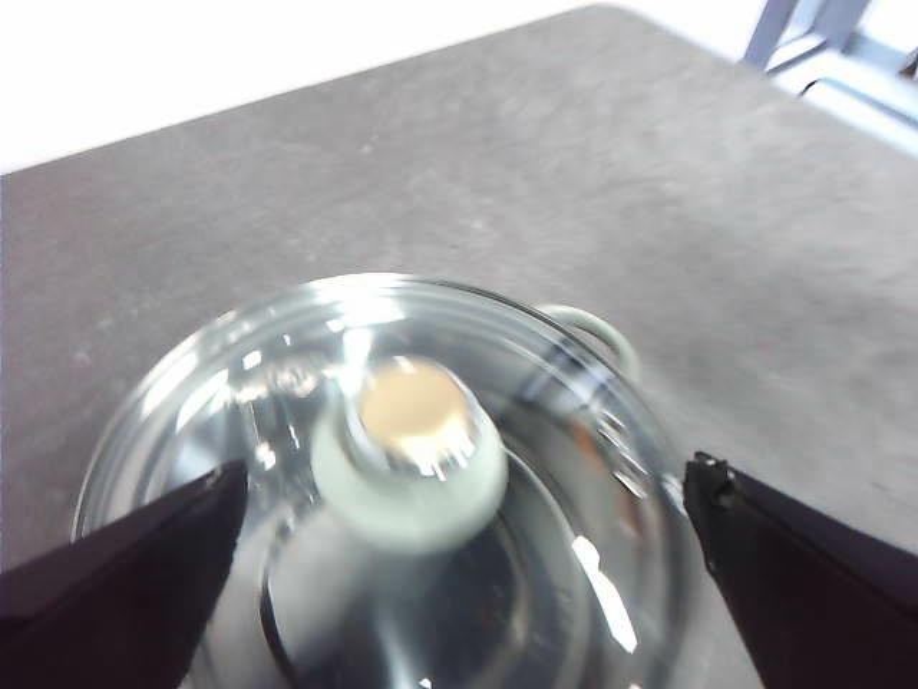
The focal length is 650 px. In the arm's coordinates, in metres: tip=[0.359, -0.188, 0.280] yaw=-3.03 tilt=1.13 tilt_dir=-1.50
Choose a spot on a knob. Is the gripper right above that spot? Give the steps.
Knob: at (412, 457)
Going straight down, the gripper lands: below the picture
Error right in the picture ≈ -0.012 m
Error up in the picture ≈ 0.053 m
Picture right, in the arm's axes = (cos(yaw), sin(yaw)) = (cos(-3.03), sin(-3.03)) = (-0.994, -0.111)
Picture up, in the arm's axes = (-sin(yaw), cos(yaw)) = (0.111, -0.994)
Move = error right · picture right + error up · picture up = -0.012 · (-0.994, -0.111) + 0.053 · (0.111, -0.994) = (0.018, -0.051) m
New position = tip + move = (0.359, -0.188) + (0.018, -0.051) = (0.377, -0.239) m
Distance to move = √(0.018² + (-0.051)²) = 0.054 m
Lined up (within 0.02 m)? 0.054 ≥ 0.02, so no
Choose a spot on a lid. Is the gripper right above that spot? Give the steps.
Lid: at (474, 576)
Going straight down, the gripper lands: below the picture
Error right in the picture ≈ 0.025 m
Error up in the picture ≈ 0.085 m
Picture right, in the arm's axes = (cos(yaw), sin(yaw)) = (cos(-3.03), sin(-3.03)) = (-0.994, -0.111)
Picture up, in the arm's axes = (-sin(yaw), cos(yaw)) = (0.111, -0.994)
Move = error right · picture right + error up · picture up = 0.025 · (-0.994, -0.111) + 0.085 · (0.111, -0.994) = (-0.015, -0.087) m
New position = tip + move = (0.359, -0.188) + (-0.015, -0.087) = (0.344, -0.275) m
Distance to move = √((-0.015)² + (-0.087)²) = 0.088 m
Lined up (within 0.02 m)? 0.088 ≥ 0.02, so no
